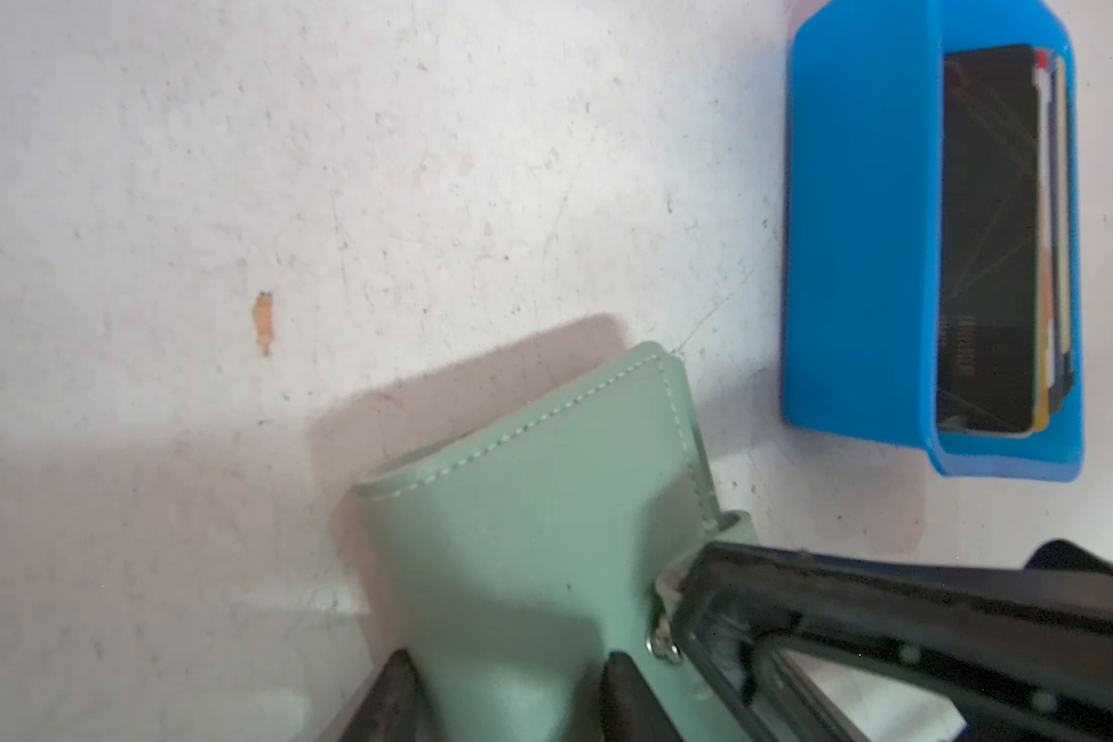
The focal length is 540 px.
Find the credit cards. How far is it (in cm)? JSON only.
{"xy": [989, 239], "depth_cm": 14.0}
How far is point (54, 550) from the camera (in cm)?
7.3
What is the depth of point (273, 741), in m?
0.085
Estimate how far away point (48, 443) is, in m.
0.074
